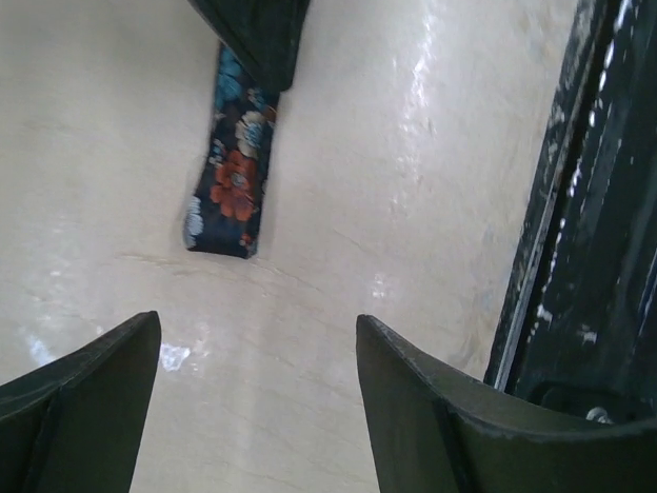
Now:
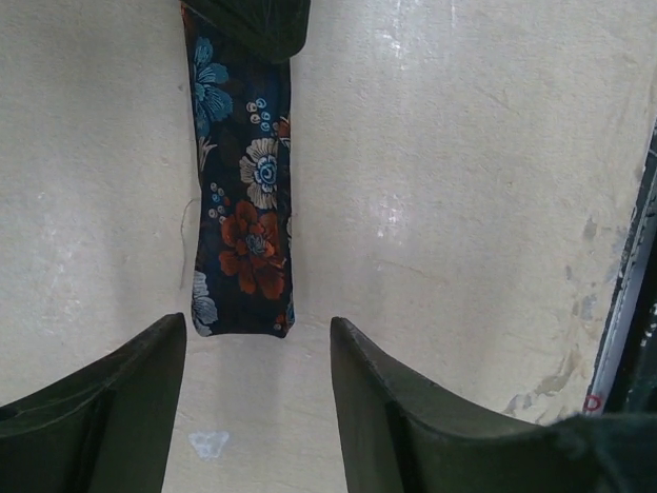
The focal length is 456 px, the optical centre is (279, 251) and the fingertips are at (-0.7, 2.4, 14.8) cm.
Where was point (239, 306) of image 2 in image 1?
[218, 225]
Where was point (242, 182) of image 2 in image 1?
[236, 138]
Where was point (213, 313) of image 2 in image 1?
[199, 227]
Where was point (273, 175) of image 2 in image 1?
[258, 137]
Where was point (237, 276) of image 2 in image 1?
[220, 203]
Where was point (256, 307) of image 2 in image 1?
[230, 227]
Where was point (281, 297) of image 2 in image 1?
[248, 220]
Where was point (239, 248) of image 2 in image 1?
[226, 183]
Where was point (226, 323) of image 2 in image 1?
[208, 240]
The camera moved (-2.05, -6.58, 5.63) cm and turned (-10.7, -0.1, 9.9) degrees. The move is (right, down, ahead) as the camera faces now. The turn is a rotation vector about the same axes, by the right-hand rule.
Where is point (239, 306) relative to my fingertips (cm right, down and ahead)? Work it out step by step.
In image 1: (218, 225)
Lens distortion: small
Without the rotation = (218, 225) rotated by (10.7, 0.1, -9.9) degrees = (206, 149)
Disparity in y = 149 - 306 = -157 px
Pixels from centre = 149 - 251 = -102 px
Depth = (focal length * move down - pixels from centre * move ahead) / disparity = (456 * (-6.58) - (-102) * 5.63) / (-157) = (-3000.48 - (-574.26)) / (-157) = -2426.22 / (-157) = 15.5 cm
Right of the camera = (x - centre x) * depth / focal length = (239 - 279) * 15.5 / 456 = -1.4 cm
Down from the camera = (y - centre y) * depth / focal length = (306 - 251) * 15.5 / 456 = 1.9 cm
From the fingertips = (right, down, depth) - fingertips = (-1.4, 1.9, 15.5) - (-0.7, 2.4, 14.8) = (-0.7, -0.5, 0.7) cm
Would closing now pinch that exact spot? maybe
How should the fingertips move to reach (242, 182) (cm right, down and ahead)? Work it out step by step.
In image 1: (236, 138)
Lens distortion: small
Without the rotation = (236, 138) rotated by (10.7, 0.1, -9.9) degrees = (206, 52)
Disparity in y = 52 - 182 = -130 px
Pixels from centre = 52 - 251 = -199 px
Depth = (focal length * move down - pixels from centre * move ahead) / disparity = (456 * (-6.58) - (-199) * 5.63) / (-130) = (-3000.48 - (-1120.37)) / (-130) = -1880.11 / (-130) = 14.5 cm
Right of the camera = (x - centre x) * depth / focal length = (242 - 279) * 14.5 / 456 = -1.2 cm
Down from the camera = (y - centre y) * depth / focal length = (182 - 251) * 14.5 / 456 = -2.2 cm
From the fingertips = (right, down, depth) - fingertips = (-1.2, -2.2, 14.5) - (-0.7, 2.4, 14.8) = (-0.5, -4.6, -0.3) cm
Would closing now pinch that exact spot? no
